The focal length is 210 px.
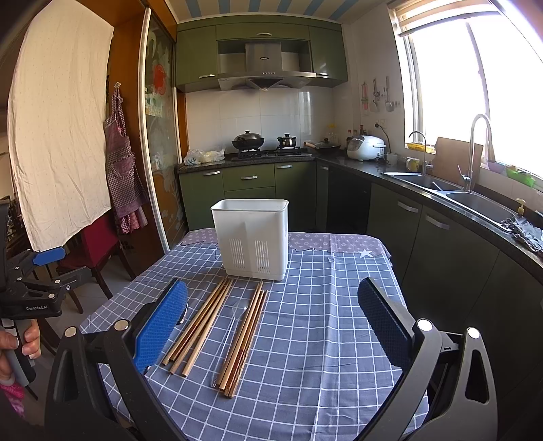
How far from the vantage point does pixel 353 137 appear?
1589mm

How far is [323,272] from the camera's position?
43.5 centimetres

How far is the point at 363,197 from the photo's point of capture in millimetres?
1159

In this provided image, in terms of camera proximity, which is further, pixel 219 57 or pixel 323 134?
pixel 323 134

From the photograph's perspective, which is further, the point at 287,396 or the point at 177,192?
the point at 177,192

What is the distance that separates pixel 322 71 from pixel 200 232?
200.9 centimetres

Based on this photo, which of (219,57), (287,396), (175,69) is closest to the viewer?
(287,396)

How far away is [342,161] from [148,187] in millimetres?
1410

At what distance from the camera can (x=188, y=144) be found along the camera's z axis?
6.865ft

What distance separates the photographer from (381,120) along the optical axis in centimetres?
150.9

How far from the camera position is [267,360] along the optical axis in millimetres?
255

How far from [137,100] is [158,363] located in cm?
141.1

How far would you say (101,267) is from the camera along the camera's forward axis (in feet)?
3.46

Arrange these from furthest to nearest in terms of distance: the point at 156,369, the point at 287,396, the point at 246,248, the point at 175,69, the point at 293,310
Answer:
1. the point at 175,69
2. the point at 246,248
3. the point at 293,310
4. the point at 156,369
5. the point at 287,396

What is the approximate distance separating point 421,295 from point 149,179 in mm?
1630

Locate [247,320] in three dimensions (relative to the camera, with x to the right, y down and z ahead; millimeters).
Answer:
(-37, 163, 326)

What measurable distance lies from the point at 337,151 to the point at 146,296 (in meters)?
2.13

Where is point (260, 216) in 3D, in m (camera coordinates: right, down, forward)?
(-0.016, -0.014, 0.367)

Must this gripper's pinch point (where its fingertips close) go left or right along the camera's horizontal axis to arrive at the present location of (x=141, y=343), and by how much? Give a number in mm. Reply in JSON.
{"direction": "left", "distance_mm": 51}

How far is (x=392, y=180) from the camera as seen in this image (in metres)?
0.89

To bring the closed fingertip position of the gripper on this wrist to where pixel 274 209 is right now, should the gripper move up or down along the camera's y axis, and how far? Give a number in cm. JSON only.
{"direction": "up", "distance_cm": 6.5}

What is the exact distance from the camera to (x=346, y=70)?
5.472ft

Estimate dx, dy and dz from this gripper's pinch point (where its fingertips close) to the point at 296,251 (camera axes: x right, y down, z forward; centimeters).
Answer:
(6.7, 3.3, 40.1)

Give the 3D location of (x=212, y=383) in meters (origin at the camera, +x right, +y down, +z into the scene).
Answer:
(-0.078, 0.218, 0.215)

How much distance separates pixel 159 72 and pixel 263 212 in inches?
67.43

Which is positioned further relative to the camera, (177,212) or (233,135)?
(233,135)

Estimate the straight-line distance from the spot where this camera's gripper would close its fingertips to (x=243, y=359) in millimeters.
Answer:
204
